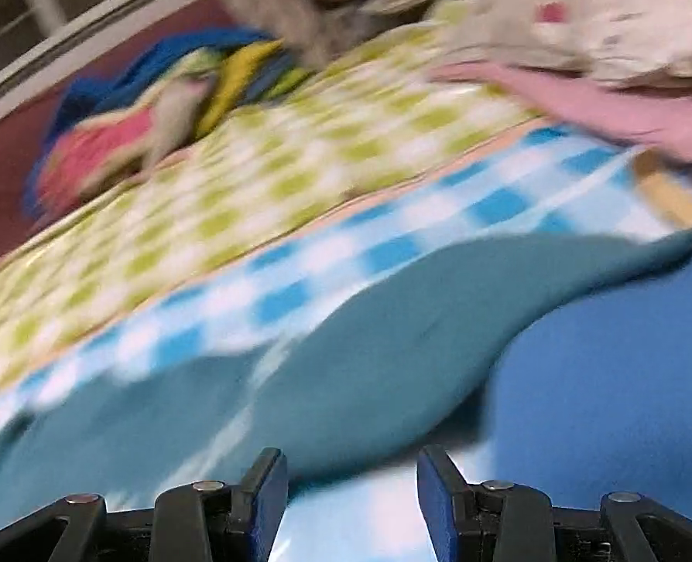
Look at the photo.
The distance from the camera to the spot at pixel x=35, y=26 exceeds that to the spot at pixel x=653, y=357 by 1847mm.
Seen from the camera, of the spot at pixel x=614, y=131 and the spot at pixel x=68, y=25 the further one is the spot at pixel x=68, y=25.
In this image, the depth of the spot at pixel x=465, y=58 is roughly 788mm.
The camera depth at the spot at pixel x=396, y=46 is 1207mm.
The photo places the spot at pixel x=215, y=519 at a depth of 89mm.
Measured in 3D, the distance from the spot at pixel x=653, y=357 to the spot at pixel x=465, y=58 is 703mm.
